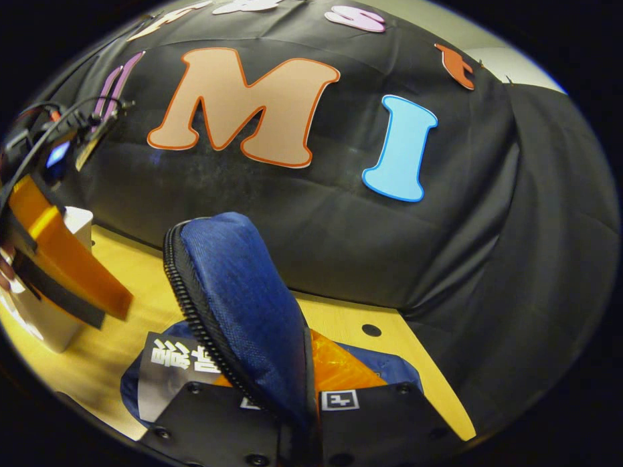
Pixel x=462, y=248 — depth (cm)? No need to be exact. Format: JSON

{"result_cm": 54}

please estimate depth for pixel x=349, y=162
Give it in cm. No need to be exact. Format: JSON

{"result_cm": 43}

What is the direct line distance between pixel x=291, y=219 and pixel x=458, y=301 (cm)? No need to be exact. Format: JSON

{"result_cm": 68}

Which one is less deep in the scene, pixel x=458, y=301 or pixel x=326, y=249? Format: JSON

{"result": "pixel x=326, y=249"}

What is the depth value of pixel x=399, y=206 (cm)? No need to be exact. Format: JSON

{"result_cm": 47}

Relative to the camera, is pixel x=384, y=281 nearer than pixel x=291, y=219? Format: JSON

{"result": false}

